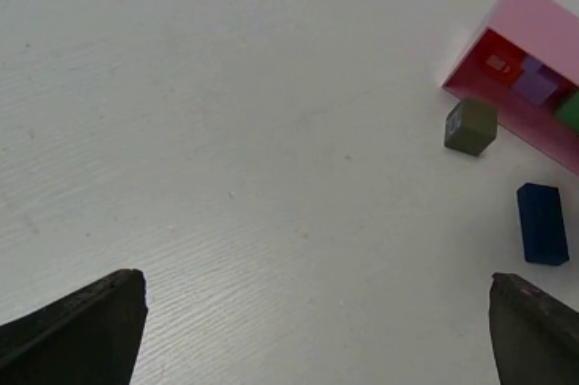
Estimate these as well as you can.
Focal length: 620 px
Of the red block near (493, 69) and the grey-green block near (471, 128), the object closer to the gripper's fingertips is the grey-green block.
The purple block near (534, 82) reaches the red block near (493, 69) after moving, by the camera's directions, 3.1 centimetres left, 1.1 centimetres up and 0.4 centimetres forward.
to line up with the gripper, the dark block near (543, 225) should go in the frame to the left.
For the purple block near (534, 82) versus the dark block near (543, 225) in the camera frame, the vertical direction is up.
